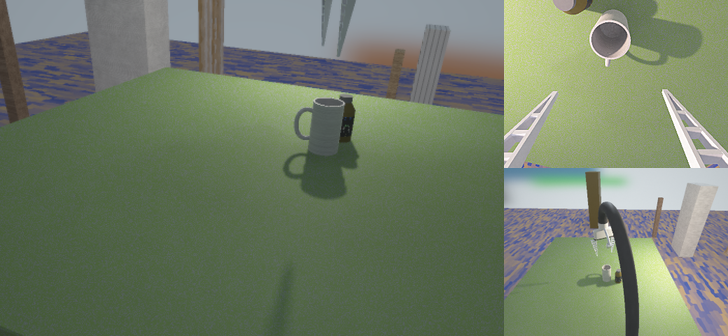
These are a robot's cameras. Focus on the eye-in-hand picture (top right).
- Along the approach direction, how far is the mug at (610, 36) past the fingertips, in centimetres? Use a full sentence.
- Along where the gripper points, the separation between its tips and the mug at (610, 36) is 21.4 centimetres.
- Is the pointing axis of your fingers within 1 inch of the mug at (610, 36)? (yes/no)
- Yes.
